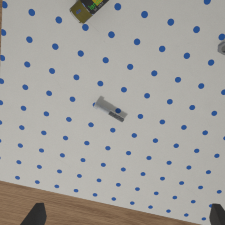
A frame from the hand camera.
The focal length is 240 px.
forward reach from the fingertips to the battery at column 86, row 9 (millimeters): 241
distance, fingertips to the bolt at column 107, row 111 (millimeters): 262
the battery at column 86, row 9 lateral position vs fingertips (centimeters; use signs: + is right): -6
